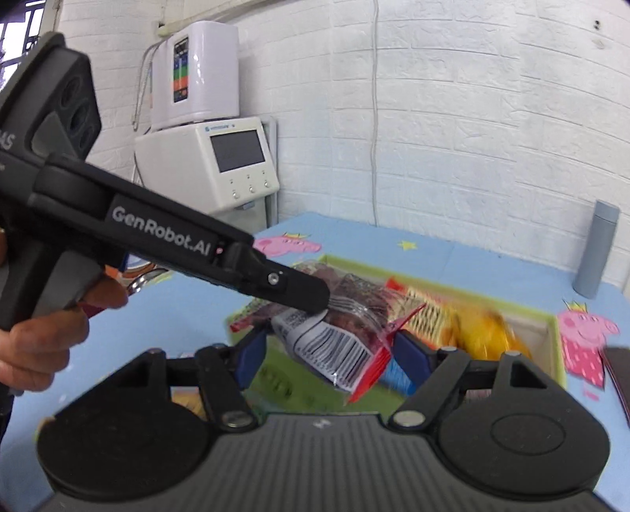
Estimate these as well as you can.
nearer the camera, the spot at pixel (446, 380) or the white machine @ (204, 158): spot at pixel (446, 380)
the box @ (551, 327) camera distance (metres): 0.223
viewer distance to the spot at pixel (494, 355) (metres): 0.204
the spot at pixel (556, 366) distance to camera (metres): 0.174
